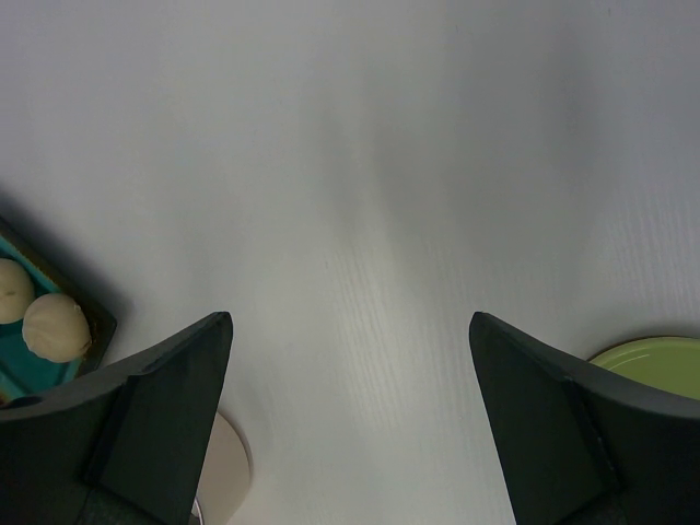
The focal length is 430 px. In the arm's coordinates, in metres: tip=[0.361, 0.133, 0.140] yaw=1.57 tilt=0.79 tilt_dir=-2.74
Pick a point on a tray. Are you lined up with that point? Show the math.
Tray: at (100, 317)
Spot straight below the gripper: (426, 267)
Offset right in the image ≈ -0.258 m
Offset up in the image ≈ -0.050 m
Image right, in the arm's axes = (cos(yaw), sin(yaw)) = (cos(1.57), sin(1.57)) = (0.001, 1.000)
Image up, in the arm's axes = (-sin(yaw), cos(yaw)) = (-1.000, 0.001)
Move = offset right · image right + offset up · image up = -0.258 · (0.001, 1.000) + (-0.050) · (-1.000, 0.001) = (0.050, -0.258) m
Target = tip + move = (0.361, 0.133) + (0.050, -0.258) = (0.411, -0.125) m
Distance to move = √(0.050² + (-0.258)²) = 0.263 m
Lined up (within 0.02 m)? 0.263 ≥ 0.02, so no
